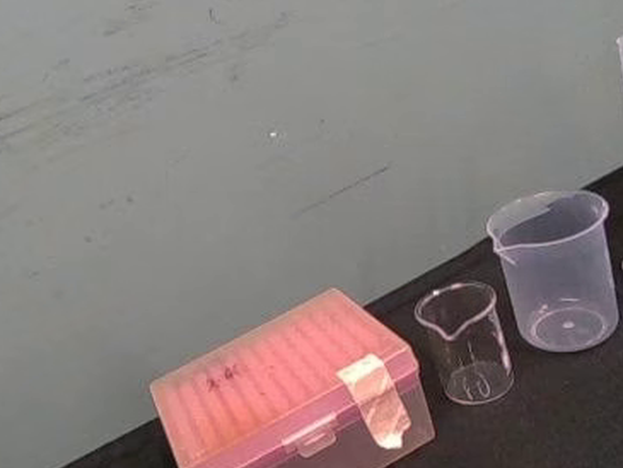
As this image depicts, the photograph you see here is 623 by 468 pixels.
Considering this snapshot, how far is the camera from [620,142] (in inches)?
32.57

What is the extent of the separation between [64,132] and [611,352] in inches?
18.50

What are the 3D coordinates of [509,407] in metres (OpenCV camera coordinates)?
(0.095, 0.084, 0.333)

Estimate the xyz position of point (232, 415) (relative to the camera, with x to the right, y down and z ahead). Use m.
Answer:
(-0.039, 0.089, 0.328)

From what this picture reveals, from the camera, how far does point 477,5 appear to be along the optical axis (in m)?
0.708

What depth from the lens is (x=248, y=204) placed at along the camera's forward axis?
0.674m

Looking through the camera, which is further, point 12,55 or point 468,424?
point 12,55

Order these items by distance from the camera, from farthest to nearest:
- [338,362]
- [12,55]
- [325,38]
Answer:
1. [325,38]
2. [12,55]
3. [338,362]

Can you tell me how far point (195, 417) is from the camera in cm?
34.0

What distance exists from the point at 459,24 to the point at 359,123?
0.472 feet

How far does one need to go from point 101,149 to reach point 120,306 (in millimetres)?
157

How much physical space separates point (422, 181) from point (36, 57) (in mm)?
405

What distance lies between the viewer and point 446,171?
0.749 metres

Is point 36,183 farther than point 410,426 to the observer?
Yes

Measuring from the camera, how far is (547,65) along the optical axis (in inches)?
29.92

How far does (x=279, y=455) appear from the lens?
0.308 m

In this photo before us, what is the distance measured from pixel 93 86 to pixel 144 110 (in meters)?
0.050

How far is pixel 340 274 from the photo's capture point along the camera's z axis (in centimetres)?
73.2

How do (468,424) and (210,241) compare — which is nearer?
(468,424)

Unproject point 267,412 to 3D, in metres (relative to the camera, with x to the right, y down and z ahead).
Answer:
(-0.021, 0.085, 0.320)

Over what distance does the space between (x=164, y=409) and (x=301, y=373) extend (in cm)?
8.0

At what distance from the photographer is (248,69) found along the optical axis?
0.638 metres

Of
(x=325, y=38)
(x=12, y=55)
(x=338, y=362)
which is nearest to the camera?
(x=338, y=362)
